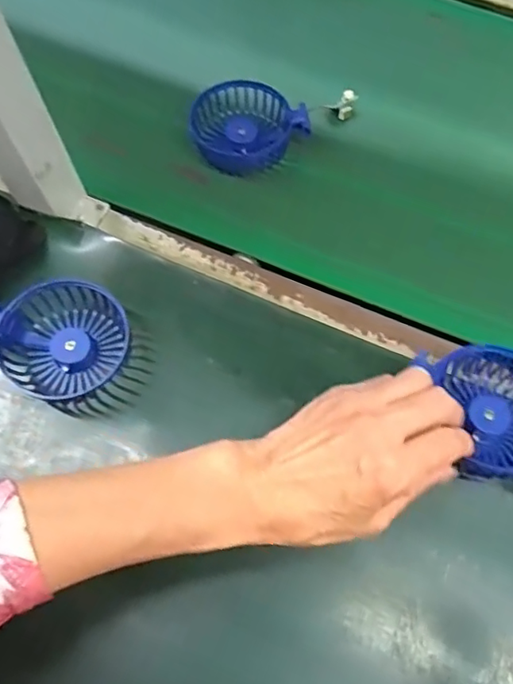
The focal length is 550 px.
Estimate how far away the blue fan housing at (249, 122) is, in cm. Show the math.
Edges: (188, 125), (310, 125)
Real size ≈ 11.0 cm
Size in the image = 310 - 188 = 122 px
Depth = focal length · real size / size in the image = 550 · 11.0 / 122 = 49.6 cm
